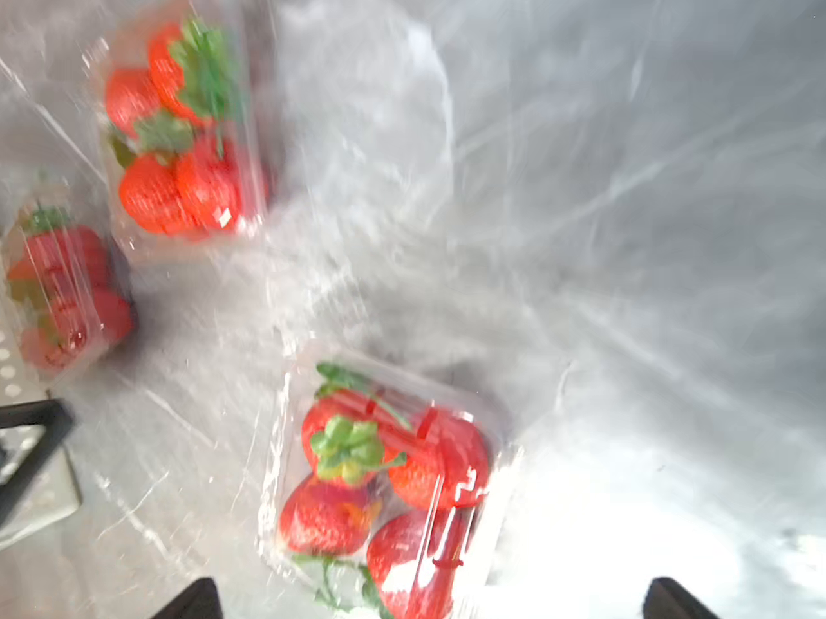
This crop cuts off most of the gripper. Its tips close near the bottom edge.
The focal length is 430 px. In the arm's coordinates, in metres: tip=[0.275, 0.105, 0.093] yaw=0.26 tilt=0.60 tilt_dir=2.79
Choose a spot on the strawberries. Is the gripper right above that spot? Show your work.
Strawberries: at (330, 511)
Where the gripper would land: (541, 468)
Gap right in the image ≈ -0.077 m
Gap up in the image ≈ -0.021 m
Image right, in the arm's axes = (cos(yaw), sin(yaw)) = (cos(0.26), sin(0.26)) = (0.966, 0.257)
Image up, in the arm's axes = (-sin(yaw), cos(yaw)) = (-0.257, 0.966)
Move = gap right × image right + gap up × image up = -0.077 × (0.966, 0.257) + (-0.021) × (-0.257, 0.966) = (-0.069, -0.040) m
Target = tip + move = (0.275, 0.105) + (-0.069, -0.040) = (0.206, 0.065) m
Distance to move = √((-0.069)² + (-0.040)²) = 0.080 m
Lined up (within 0.02 m)? 0.080 ≥ 0.02, so no
